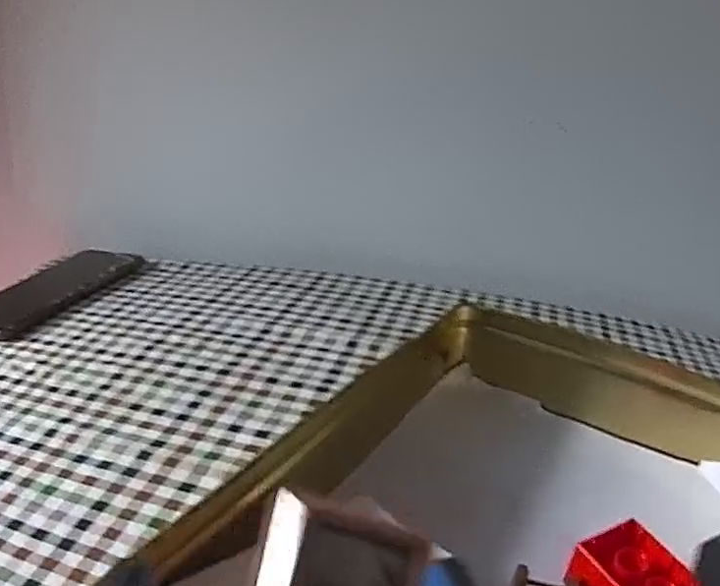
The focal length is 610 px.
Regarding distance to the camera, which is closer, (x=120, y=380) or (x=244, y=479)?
(x=244, y=479)

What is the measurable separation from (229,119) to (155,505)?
1.141 ft

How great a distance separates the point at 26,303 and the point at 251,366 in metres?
0.191

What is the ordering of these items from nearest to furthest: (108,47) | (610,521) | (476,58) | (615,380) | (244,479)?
(244,479) → (610,521) → (615,380) → (476,58) → (108,47)

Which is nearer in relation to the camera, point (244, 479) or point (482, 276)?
point (244, 479)

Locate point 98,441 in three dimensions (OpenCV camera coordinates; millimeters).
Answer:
(-121, 66, 253)

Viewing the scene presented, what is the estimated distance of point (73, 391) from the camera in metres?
0.292

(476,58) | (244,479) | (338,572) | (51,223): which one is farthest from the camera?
(51,223)

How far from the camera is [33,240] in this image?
0.553m

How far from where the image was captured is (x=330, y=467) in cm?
21.6

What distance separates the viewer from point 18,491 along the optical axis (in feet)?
0.705

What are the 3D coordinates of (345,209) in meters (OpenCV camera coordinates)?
(-0.011, -0.068, 0.486)

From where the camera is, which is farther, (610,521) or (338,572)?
(610,521)

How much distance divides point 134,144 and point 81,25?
129 mm

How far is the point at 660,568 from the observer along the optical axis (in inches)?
6.67

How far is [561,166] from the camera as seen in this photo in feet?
1.438

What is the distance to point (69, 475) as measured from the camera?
0.228 m

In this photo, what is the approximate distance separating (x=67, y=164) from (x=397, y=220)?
0.312m

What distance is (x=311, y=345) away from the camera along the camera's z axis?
0.359m

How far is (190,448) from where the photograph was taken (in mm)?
255

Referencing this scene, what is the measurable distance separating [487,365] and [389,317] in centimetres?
11.5

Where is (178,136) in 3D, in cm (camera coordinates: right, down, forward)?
(-15.0, -13.9, 48.9)

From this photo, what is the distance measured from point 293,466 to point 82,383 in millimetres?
170
